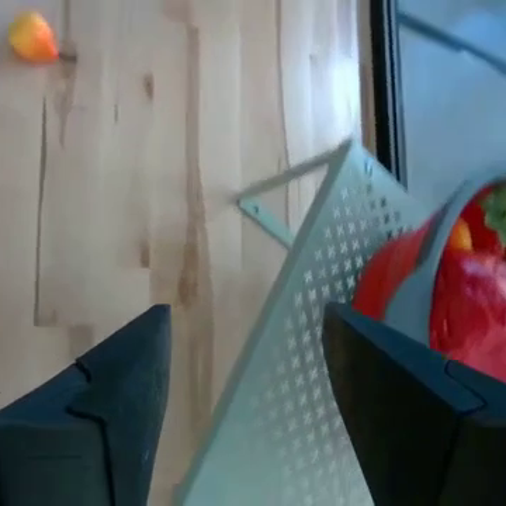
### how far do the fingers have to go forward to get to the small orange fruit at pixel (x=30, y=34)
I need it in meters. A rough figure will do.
About 0.25 meters.

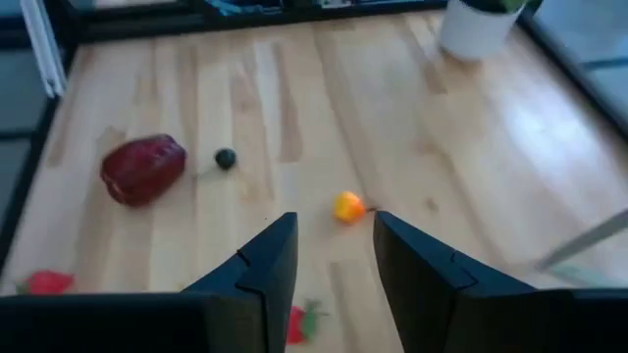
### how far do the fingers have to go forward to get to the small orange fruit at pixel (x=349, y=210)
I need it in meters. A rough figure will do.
About 0.20 meters.

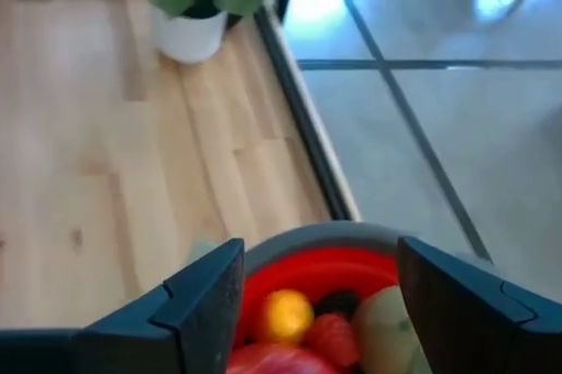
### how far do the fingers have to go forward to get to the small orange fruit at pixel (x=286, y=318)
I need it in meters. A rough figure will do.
About 0.05 meters.

